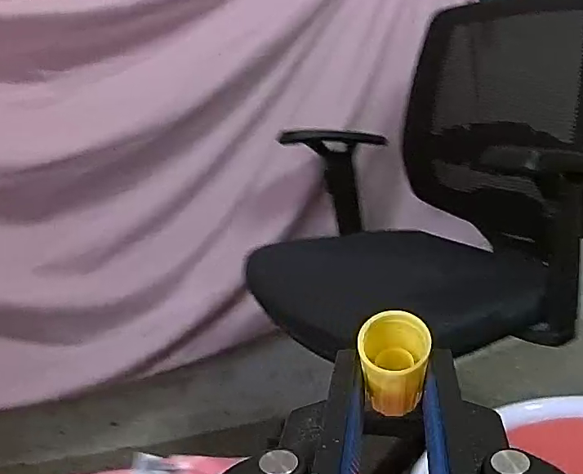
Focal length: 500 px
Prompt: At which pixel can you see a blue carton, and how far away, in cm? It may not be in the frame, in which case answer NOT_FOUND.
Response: NOT_FOUND

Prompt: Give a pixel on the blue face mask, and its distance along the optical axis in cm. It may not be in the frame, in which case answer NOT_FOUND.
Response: NOT_FOUND

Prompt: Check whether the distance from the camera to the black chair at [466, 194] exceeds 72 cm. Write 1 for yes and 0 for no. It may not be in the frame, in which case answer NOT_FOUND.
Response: 1

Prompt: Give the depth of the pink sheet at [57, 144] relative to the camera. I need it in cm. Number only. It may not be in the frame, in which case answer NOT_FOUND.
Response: 89.2

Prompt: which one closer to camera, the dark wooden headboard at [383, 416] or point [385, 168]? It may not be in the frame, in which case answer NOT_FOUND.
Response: NOT_FOUND

